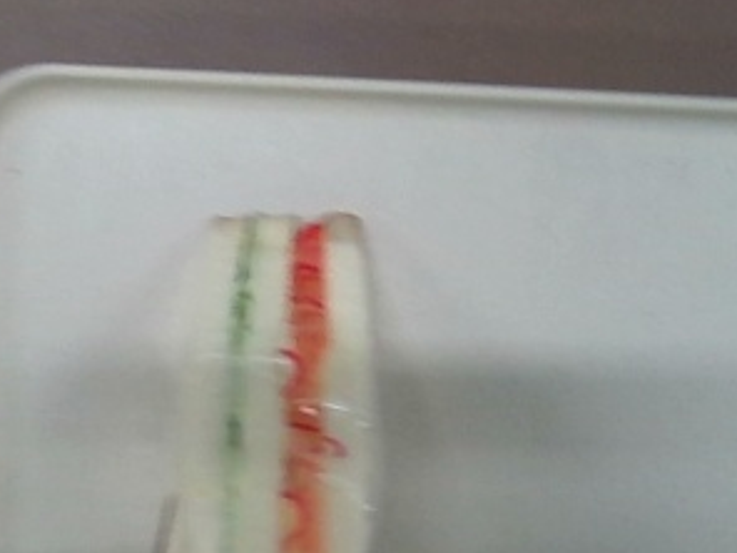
**Quick one: depth of the tray at pixel (688, 402)? Report lengths in meters. Tell me briefly.**
Depth: 0.332m.

**Quick one: depth of the surface at (544, 41)? Report lengths in meters. Tell me briefly.**
Depth: 0.319m.

**Quick one: depth of the surface at (130, 38)? Report lengths in meters. Tell me briefly.**
Depth: 0.305m.

**Quick one: depth of the surface at (215, 118)? Report lengths in meters. Tell me briefly.**
Depth: 0.308m.

**Quick one: depth of the surface at (516, 173)? Report lengths in meters. Tell me briefly.**
Depth: 0.320m.

